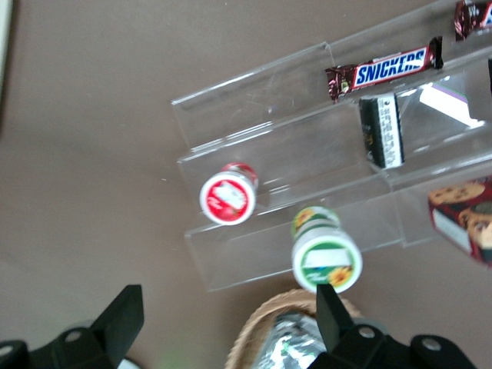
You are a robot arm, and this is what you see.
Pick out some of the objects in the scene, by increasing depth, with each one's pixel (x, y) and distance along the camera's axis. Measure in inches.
1. white green plastic jar: [323, 252], 9.5 in
2. red cookie box: [462, 213], 9.8 in
3. black small box: [380, 124], 11.8 in
4. brown chocolate bar: [342, 80], 15.2 in
5. clear acrylic display rack: [279, 118], 17.4 in
6. woven basket: [250, 339], 19.1 in

